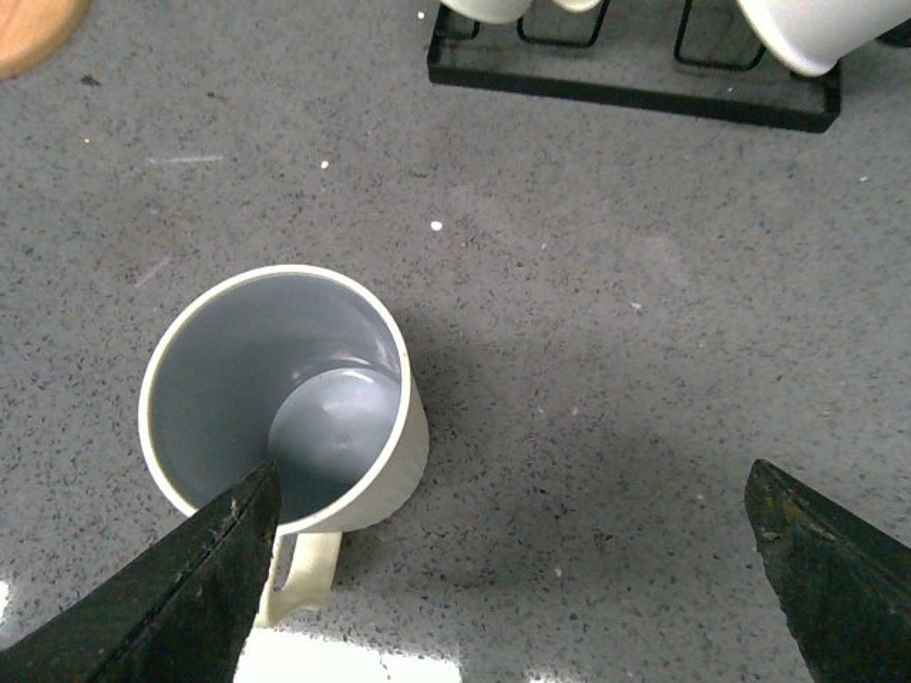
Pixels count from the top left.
range to the cup at [282, 369] from gripper tips: 0.17 m
